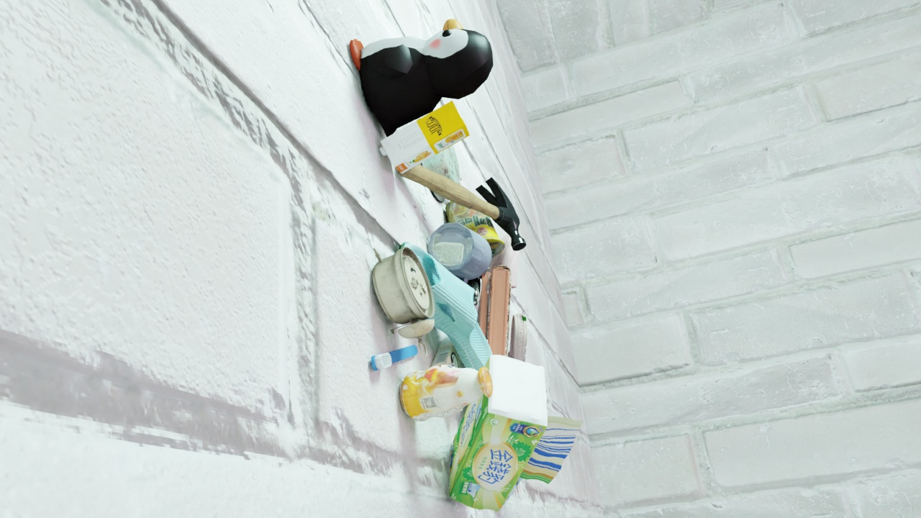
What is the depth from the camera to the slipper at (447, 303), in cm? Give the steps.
Opposite edges: (415, 244), (469, 367)
Physical size parallel to the image plane ≈ 19.5 cm
Size in pixels = √((469 − 415)² + (367 − 244)²) = 134 px
Focal length ≈ 660 px
Distance = focal length × physical size / size in pixels = 660 × 19.5 / 134 = 96.0 cm
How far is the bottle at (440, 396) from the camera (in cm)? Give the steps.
Opposite edges: (399, 398), (492, 382)
Physical size parallel to the image plane ≈ 11.4 cm
Size in pixels = √((492 − 399)² + (398 − 382)²) = 94 px
Distance = focal length × physical size / size in pixels = 660 × 11.4 / 94 = 80.0 cm
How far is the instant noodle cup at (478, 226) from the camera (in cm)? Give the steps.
Opposite edges: (446, 203), (505, 248)
Physical size parallel to the image plane ≈ 13.5 cm
Size in pixels = √((505 − 446)² + (248 − 203)²) = 74 px
Distance = focal length × physical size / size in pixels = 660 × 13.5 / 74 = 120.4 cm
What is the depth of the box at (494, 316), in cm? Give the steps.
Opposite edges: (497, 266), (493, 353)
Physical size parallel to the image plane ≈ 15.5 cm
Size in pixels = √((497 − 493)² + (353 − 266)²) = 87 px
Distance = focal length × physical size / size in pixels = 660 × 15.5 / 87 = 117.6 cm
